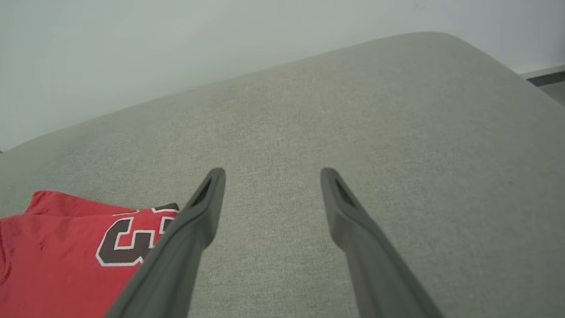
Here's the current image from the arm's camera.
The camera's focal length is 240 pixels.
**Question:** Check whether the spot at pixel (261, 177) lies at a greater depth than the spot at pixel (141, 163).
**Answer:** No

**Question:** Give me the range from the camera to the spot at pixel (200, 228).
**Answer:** 0.077 m

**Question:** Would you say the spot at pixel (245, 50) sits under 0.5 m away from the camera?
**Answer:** No

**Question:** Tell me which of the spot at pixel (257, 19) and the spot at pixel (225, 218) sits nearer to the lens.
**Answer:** The spot at pixel (225, 218)

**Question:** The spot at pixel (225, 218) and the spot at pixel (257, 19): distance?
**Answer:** 0.498 m

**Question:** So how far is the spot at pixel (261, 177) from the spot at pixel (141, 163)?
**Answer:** 0.187 m

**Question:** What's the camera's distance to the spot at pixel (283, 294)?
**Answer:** 0.192 m

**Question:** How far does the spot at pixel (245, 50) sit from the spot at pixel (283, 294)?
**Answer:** 0.569 m

